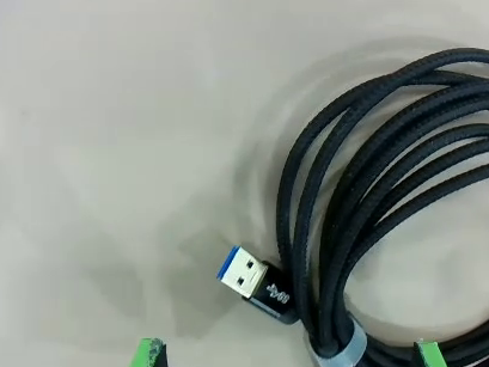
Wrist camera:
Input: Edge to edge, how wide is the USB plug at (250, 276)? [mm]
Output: 14 millimetres wide.
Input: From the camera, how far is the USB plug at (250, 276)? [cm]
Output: The camera is 13.6 centimetres from the USB plug at (250, 276).
